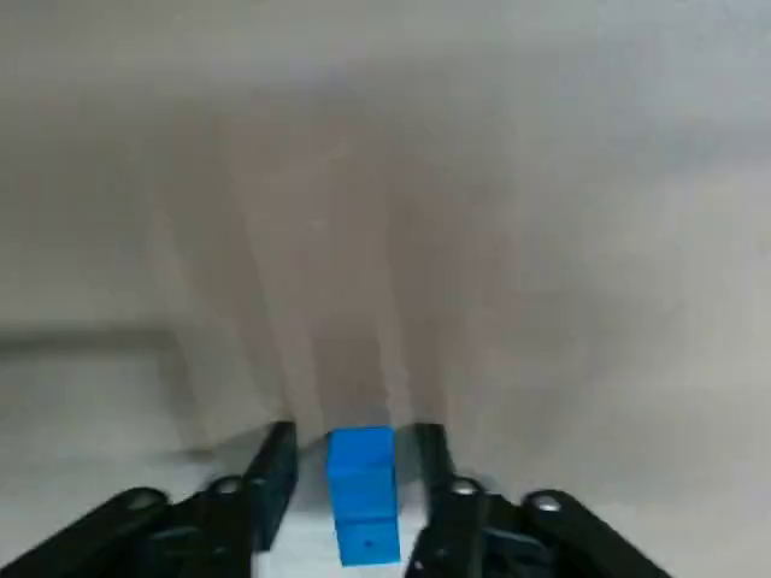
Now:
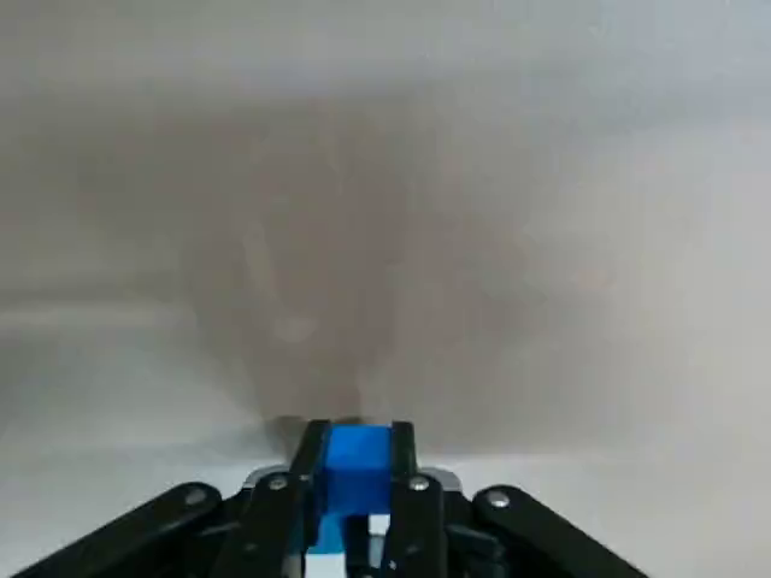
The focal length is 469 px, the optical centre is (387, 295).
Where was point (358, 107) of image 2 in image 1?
[405, 123]
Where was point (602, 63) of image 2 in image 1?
[680, 72]
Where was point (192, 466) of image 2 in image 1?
hidden
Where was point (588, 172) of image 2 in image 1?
[658, 193]
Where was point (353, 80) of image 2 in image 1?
[401, 92]
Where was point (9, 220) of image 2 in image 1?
[27, 246]
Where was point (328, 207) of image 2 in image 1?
[370, 232]
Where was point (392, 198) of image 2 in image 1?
[440, 221]
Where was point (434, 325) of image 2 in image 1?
[482, 359]
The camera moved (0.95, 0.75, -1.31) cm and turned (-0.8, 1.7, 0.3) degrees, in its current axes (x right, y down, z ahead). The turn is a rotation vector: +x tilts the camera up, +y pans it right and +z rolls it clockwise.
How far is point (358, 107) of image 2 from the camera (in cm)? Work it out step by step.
In image 1: (405, 123)
Lens distortion: small
Corrected for the turn = (405, 123) rotated by (0.8, -1.7, -0.3) degrees = (390, 116)
Parallax in x = 390 - 358 = 32 px
Pixels from centre = 390 - 387 = 3 px
Depth = (focal length * move right - pixels from centre * move ahead) / parallax = (469 * 0.95 - 3 * (-1.31)) / 32 = (445.55 - (-3.93)) / 32 = 449.48 / 32 = 14.0 cm
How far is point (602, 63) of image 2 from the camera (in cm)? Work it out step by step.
In image 1: (680, 72)
Lens distortion: small
Corrected for the turn = (680, 72) rotated by (0.8, -1.7, -0.3) degrees = (662, 67)
Parallax in x = 662 - 602 = 60 px
Pixels from centre = 662 - 387 = 275 px
Depth = (focal length * move right - pixels from centre * move ahead) / parallax = (469 * 0.95 - 275 * (-1.31)) / 60 = (445.55 - (-360.25)) / 60 = 805.8 / 60 = 13.4 cm
